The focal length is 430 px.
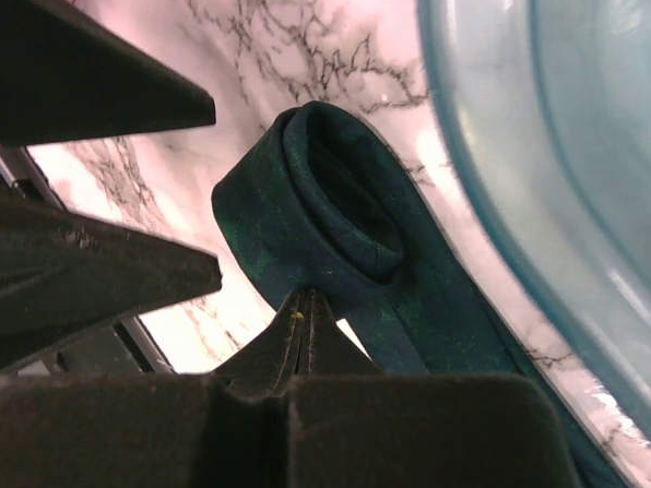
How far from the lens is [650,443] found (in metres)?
0.142

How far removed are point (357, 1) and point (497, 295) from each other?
0.372 ft

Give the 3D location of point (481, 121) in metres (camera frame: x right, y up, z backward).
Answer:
(0.050, 0.039, -0.138)

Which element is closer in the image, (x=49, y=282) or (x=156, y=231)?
(x=49, y=282)

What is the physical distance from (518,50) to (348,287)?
0.088 meters

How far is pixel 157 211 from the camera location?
0.234m

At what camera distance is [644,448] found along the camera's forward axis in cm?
14.3

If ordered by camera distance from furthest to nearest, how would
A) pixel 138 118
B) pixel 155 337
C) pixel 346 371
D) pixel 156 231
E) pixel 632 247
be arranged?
pixel 155 337 > pixel 156 231 > pixel 138 118 > pixel 632 247 > pixel 346 371

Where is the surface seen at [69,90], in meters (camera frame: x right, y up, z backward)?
(-0.083, 0.050, -0.137)

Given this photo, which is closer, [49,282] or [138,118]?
[49,282]

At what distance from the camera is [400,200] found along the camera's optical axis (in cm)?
15.0

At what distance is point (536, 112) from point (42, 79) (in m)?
0.154

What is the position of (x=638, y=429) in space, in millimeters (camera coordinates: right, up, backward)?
(105, -62, -143)

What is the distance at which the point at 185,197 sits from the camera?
0.220 meters

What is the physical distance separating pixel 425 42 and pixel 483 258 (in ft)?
0.248

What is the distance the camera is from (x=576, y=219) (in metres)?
0.133

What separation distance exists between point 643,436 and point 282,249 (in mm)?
136

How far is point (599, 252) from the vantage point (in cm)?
13.2

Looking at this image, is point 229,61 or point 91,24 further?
point 229,61

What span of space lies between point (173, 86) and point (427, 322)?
12.2 cm

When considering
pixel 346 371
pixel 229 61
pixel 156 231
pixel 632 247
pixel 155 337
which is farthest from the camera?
pixel 155 337

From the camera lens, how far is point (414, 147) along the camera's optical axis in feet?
0.497

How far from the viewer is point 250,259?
5.94 inches
